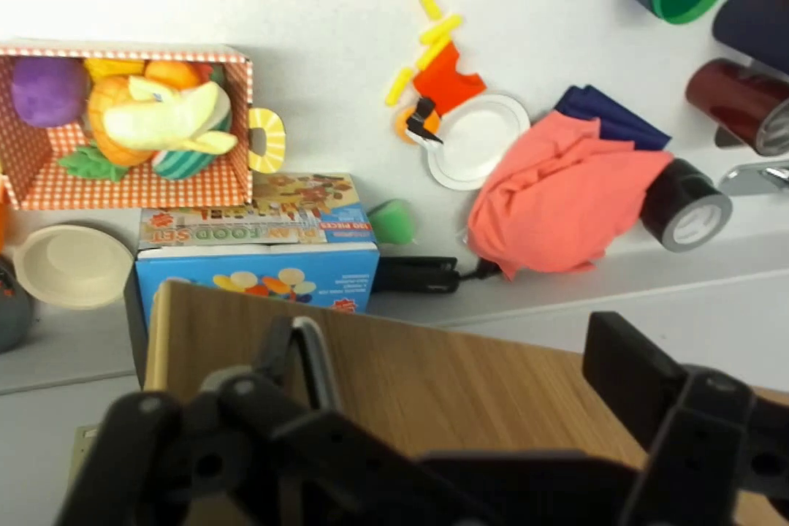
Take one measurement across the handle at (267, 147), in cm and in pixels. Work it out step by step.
True span ≈ 7.3 cm
Edge pixels: (267, 109), (267, 173)
Span in the image = 173 - 109 = 64 px
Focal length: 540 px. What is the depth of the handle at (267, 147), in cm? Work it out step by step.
Depth = focal length · true span / span in the image = 540 · 7.3 / 64 = 61.6 cm
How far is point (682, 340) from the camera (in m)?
0.845
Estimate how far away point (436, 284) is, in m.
0.875
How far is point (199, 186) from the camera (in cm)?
64.5
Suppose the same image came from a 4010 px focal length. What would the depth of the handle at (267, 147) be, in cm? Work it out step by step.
Depth = focal length · true span / span in the image = 4010 · 7.3 / 64 = 457.4 cm
